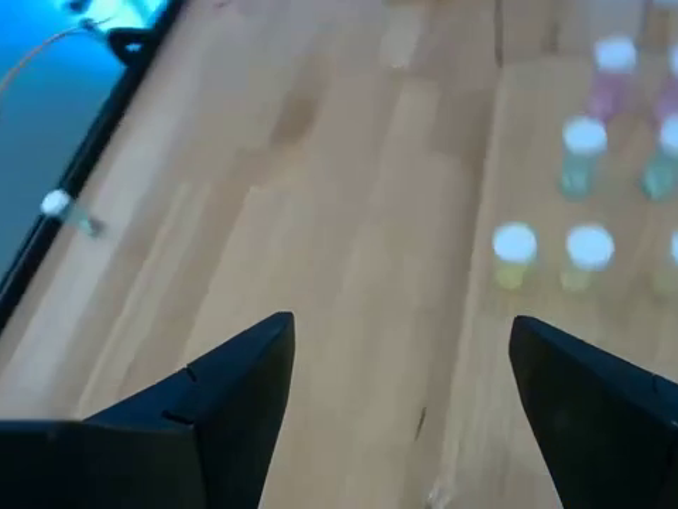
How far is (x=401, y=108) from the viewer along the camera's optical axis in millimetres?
504

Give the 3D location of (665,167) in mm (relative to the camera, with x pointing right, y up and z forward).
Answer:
(231, 61, 308)

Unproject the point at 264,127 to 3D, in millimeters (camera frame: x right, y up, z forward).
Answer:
(-88, 151, 554)

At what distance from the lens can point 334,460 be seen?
1.203 feet

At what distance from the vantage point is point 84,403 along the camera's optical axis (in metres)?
0.461

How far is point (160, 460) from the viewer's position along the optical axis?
5.1cm

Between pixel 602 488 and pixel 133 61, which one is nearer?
pixel 602 488

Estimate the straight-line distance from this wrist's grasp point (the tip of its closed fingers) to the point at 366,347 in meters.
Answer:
0.297

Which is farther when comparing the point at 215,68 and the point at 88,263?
the point at 215,68

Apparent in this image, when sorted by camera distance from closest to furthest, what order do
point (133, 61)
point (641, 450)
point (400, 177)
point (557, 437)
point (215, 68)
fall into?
point (641, 450) < point (557, 437) < point (400, 177) < point (215, 68) < point (133, 61)

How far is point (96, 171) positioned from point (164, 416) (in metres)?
0.635

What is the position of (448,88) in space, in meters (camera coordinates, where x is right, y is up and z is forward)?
(0.121, 0.182, 0.496)

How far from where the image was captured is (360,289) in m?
0.425

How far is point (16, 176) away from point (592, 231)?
221.8cm

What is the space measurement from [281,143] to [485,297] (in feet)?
1.004

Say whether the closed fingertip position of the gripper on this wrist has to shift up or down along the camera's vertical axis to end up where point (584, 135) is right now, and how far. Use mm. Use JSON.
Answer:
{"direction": "up", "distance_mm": 102}

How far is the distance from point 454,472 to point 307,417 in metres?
0.137

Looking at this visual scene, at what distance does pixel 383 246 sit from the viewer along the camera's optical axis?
1.434 feet

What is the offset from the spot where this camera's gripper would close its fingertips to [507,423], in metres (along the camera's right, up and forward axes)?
(0.098, -0.094, 0.192)

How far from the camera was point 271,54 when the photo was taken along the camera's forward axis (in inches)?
23.96

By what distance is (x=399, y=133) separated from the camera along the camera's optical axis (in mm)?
489

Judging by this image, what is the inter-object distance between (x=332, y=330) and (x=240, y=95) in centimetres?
34.5

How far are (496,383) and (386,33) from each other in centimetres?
44.4

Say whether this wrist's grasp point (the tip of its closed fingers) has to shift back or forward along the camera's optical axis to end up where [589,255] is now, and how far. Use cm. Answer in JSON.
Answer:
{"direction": "forward", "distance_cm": 16.1}

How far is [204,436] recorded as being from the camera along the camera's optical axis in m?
0.061

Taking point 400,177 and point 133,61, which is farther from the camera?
point 133,61

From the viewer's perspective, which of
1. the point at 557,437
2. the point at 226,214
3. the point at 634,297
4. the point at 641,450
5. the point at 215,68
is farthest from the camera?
the point at 215,68
